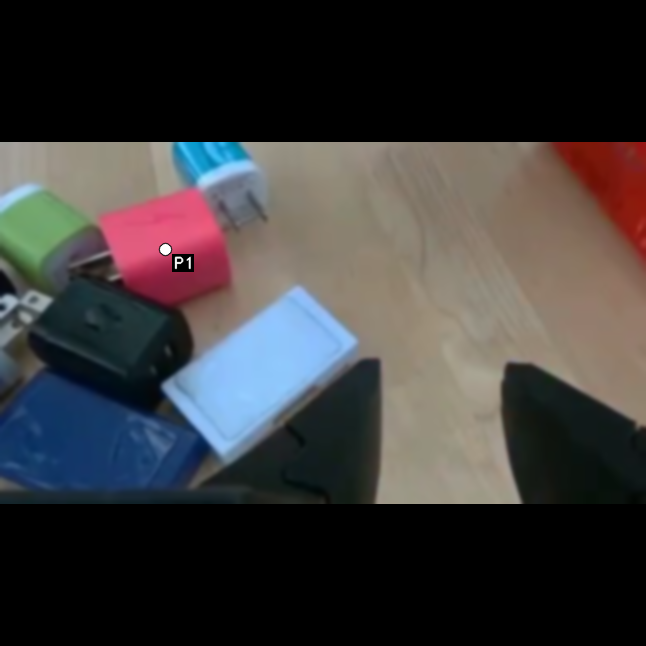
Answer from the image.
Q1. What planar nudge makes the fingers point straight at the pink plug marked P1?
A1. 9.1 centimeters to the left; 0.1 centimeters up.

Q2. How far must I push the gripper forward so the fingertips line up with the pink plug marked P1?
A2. Roughly 9.1 centimeters.

